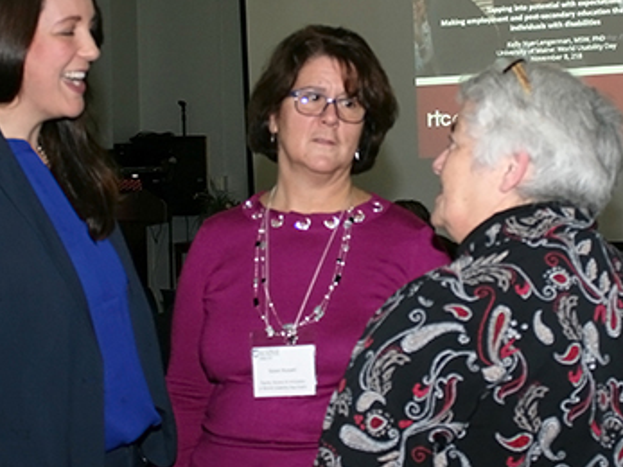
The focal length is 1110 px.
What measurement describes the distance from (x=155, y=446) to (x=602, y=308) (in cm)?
94

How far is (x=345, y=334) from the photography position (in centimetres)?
206

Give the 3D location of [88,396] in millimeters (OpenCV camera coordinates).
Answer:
(-330, 241, 1668)

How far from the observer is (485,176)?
1.42 m

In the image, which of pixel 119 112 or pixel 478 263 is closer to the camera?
pixel 478 263

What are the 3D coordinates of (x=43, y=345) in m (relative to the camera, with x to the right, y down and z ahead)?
(-0.39, 0.16, 1.63)

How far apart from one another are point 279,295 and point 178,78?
315 inches

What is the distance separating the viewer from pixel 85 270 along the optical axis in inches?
70.9

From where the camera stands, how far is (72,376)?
5.43ft

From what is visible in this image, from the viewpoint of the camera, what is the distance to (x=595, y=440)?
1.28 m

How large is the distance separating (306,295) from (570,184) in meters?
0.80

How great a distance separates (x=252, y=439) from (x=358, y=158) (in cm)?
61

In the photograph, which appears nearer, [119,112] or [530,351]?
[530,351]

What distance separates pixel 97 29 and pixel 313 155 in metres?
0.48

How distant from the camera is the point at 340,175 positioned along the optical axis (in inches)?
86.4

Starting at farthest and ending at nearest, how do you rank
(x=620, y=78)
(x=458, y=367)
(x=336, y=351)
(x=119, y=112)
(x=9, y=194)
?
(x=119, y=112)
(x=620, y=78)
(x=336, y=351)
(x=9, y=194)
(x=458, y=367)

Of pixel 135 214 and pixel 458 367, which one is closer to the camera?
pixel 458 367

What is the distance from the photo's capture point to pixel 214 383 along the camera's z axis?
218 centimetres

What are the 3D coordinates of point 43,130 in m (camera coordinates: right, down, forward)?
(-0.48, -0.19, 2.00)

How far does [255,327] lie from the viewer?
2.10 metres

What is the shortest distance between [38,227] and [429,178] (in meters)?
7.25

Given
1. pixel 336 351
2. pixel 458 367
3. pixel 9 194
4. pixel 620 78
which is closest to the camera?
pixel 458 367

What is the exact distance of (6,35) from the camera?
1697 millimetres
